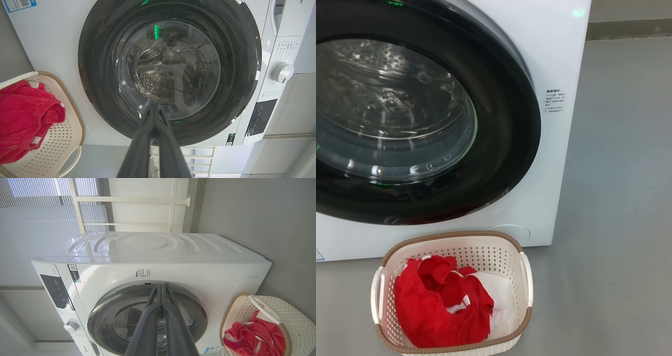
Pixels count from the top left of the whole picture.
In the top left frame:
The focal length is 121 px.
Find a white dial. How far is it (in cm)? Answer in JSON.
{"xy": [282, 72], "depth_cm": 30.7}
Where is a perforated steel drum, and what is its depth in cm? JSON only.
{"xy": [158, 81], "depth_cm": 37.8}
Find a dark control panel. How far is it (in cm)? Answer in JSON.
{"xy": [261, 116], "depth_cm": 37.7}
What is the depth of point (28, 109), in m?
0.262
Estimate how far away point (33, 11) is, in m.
0.281
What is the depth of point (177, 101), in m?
0.393
